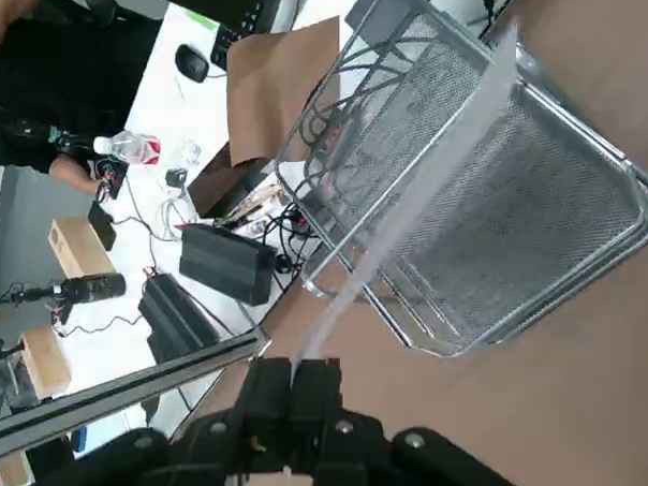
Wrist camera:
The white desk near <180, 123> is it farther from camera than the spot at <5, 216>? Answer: No.
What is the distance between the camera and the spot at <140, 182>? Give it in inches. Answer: 44.5 in.
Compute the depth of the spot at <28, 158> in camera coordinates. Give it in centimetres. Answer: 148.3 cm.
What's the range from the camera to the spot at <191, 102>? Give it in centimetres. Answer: 96.9 cm.
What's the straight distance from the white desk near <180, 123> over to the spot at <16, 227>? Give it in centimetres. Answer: 400.9 cm.
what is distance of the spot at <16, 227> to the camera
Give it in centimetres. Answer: 399.9 cm.
